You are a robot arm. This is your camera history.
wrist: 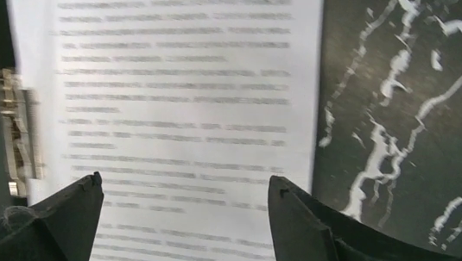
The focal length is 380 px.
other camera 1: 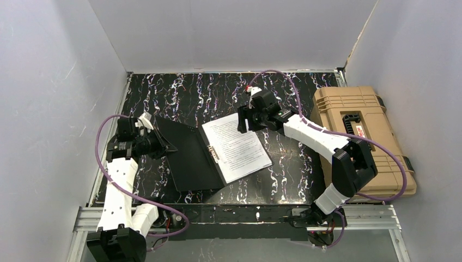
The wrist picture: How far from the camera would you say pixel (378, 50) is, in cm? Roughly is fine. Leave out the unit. 23
